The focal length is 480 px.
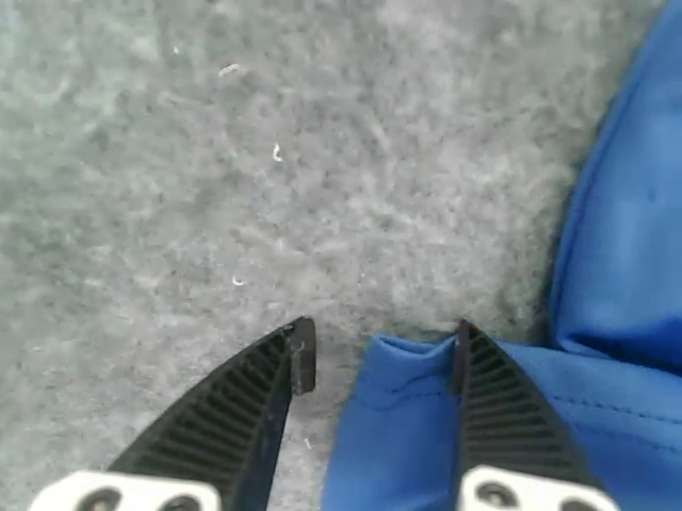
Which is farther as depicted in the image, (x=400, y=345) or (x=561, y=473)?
(x=400, y=345)

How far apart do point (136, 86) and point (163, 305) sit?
48mm

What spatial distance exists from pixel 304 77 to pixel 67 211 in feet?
0.188

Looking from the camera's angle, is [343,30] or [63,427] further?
[63,427]

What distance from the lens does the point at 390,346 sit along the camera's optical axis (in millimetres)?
120

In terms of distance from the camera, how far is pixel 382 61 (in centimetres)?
9.7

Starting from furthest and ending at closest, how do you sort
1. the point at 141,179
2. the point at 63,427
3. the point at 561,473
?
the point at 63,427 → the point at 141,179 → the point at 561,473

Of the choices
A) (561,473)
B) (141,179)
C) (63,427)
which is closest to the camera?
(561,473)

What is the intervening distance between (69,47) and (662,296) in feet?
0.440

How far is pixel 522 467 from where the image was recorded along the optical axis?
8.1 centimetres

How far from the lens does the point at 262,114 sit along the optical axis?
9.9 cm

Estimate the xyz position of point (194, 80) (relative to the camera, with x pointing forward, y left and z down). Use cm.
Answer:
(9.6, 3.1, -3.5)

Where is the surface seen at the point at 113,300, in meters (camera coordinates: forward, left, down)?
(0.110, 0.054, 0.010)

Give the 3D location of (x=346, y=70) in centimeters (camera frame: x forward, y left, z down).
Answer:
(9.7, 0.1, -3.7)

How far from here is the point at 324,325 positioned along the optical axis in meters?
0.118

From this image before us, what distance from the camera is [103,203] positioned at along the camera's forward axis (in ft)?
0.334

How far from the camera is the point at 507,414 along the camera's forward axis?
9.3cm

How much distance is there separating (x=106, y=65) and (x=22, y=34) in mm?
15

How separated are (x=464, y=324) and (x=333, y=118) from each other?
5.9 centimetres

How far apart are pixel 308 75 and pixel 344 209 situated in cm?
2.9

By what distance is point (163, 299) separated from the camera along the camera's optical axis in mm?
111

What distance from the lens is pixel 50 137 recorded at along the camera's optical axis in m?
0.097

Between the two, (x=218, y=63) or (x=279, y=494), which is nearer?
(x=218, y=63)
